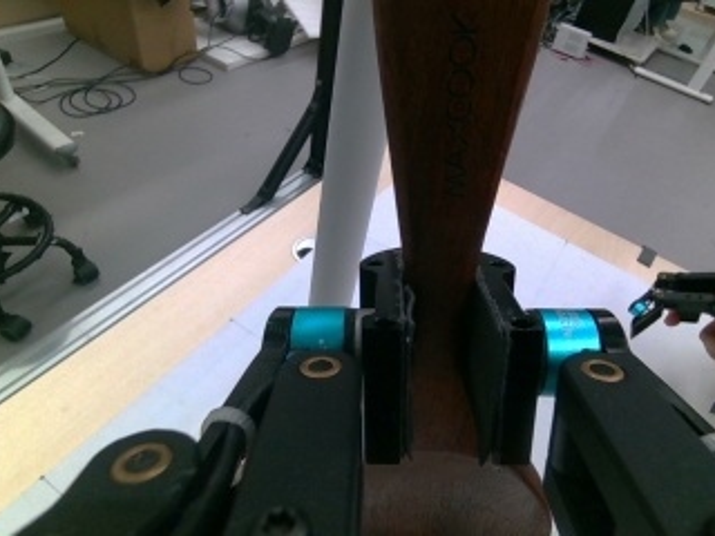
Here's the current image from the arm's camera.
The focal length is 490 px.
Verify: the white pole @ (349, 168) has smaller depth from the camera than the wooden handle @ (454, 168). Write 1 for yes and 0 for no.

0

How much distance separates the camera from the spot at (161, 338) in feet?

1.6 ft

Please report the distance between the lens and the spot at (50, 307). In feet, please.

4.0 ft

Assess if the spot at (34, 403) is at a larger distance from the camera than the spot at (537, 135). Write 1 for yes and 0 for no.

0

